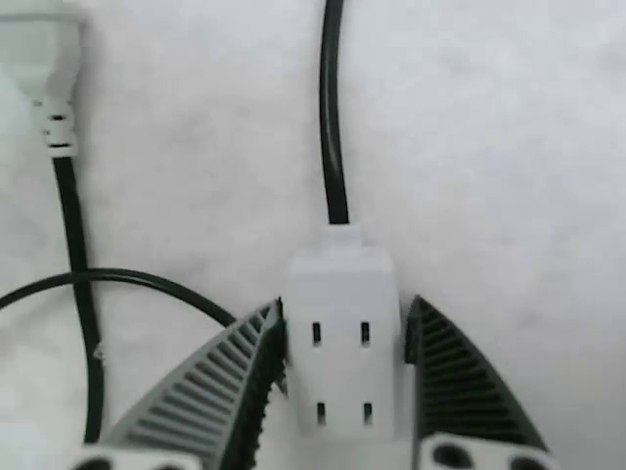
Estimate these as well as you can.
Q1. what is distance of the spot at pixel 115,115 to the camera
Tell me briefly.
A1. Around 12.5 cm.

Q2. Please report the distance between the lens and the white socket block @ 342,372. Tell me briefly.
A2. It's 11.4 cm away.

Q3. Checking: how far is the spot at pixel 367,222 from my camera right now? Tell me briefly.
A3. Close to 12.3 cm.

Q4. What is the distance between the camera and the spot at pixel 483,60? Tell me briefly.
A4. Close to 10.8 cm.

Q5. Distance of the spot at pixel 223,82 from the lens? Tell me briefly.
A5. Depth: 11.8 cm.

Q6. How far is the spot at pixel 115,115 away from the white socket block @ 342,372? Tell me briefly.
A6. About 9.4 cm apart.

